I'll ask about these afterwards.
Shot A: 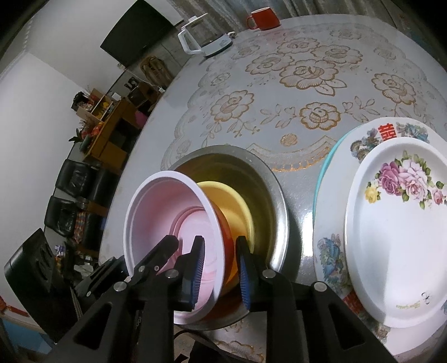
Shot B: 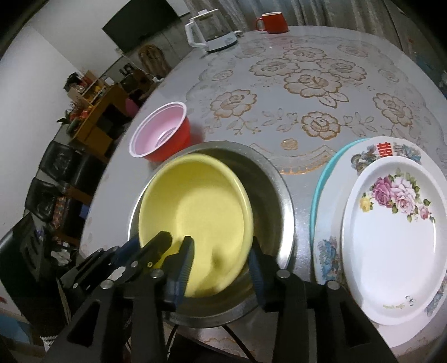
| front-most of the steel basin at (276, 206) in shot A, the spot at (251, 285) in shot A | The spot at (251, 285) in shot A. |
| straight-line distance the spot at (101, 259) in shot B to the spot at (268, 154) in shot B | 22.3 cm. |
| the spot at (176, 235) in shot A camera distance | 17.7 cm. |
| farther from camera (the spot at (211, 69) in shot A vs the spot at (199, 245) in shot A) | The spot at (211, 69) in shot A. |
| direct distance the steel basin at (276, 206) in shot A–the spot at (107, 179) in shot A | 268.9 cm. |
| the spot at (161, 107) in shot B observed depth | 26.6 cm. |
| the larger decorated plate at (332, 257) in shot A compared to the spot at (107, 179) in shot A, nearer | The larger decorated plate at (332, 257) in shot A. |
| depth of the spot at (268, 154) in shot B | 20.3 cm. |
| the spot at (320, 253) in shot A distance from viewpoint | 9.6 cm. |
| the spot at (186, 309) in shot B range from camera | 12.0 cm. |
